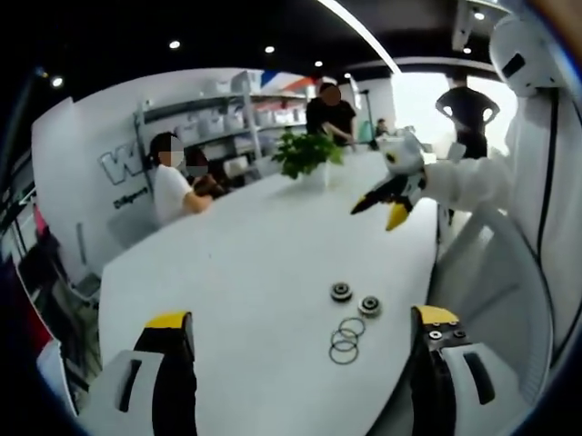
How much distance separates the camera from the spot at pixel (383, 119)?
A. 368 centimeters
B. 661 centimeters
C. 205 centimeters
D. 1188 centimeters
A. 368 centimeters
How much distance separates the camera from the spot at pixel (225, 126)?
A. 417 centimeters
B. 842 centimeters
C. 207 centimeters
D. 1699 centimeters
C. 207 centimeters
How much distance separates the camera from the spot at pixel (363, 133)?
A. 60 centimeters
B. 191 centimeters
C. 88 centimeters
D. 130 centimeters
B. 191 centimeters
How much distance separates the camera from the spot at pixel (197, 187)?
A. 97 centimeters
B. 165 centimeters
B. 165 centimeters
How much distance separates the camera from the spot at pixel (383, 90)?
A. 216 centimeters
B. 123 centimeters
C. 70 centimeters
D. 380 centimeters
D. 380 centimeters
